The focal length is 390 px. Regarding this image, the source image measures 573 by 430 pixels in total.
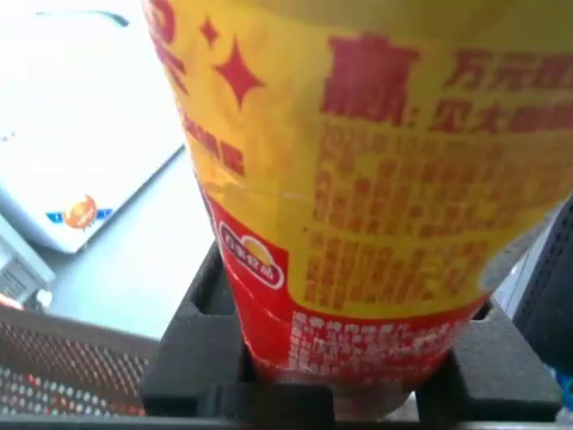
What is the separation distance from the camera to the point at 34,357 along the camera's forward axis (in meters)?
0.388

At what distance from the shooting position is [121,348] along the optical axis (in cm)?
32.9

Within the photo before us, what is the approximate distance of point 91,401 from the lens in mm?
376

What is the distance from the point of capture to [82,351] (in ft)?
1.135

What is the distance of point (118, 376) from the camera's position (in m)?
0.348

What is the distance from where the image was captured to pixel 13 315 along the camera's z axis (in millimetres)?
370

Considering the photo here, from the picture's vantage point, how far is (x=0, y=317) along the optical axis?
371 mm

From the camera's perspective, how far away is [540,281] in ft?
1.655
